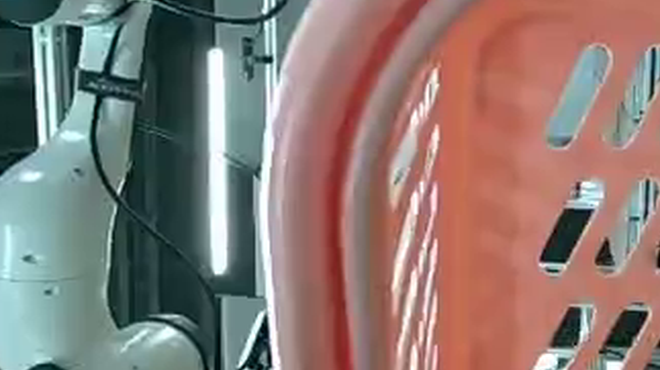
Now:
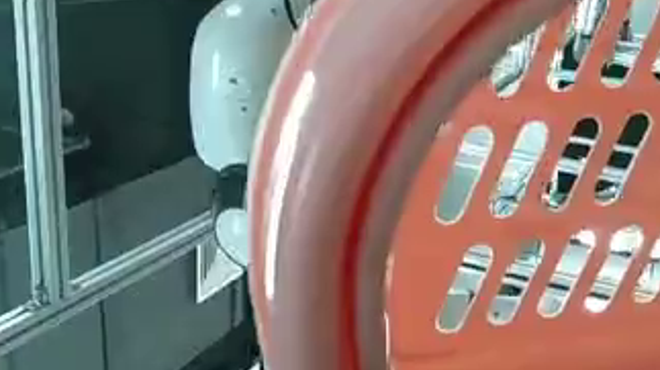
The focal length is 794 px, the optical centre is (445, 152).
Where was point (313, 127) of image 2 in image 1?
moved
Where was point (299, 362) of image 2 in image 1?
moved
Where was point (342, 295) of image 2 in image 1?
moved
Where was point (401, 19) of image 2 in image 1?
moved
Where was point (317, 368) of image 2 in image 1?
moved
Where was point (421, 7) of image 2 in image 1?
moved
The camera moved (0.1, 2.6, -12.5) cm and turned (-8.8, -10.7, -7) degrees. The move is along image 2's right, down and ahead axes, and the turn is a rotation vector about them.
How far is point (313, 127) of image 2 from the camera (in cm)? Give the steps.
Match in image 1: it moved, so can't triangulate
Depth ≈ 8.4 cm
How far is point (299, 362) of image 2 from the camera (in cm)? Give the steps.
Match in image 1: it moved, so can't triangulate
Depth ≈ 9.1 cm
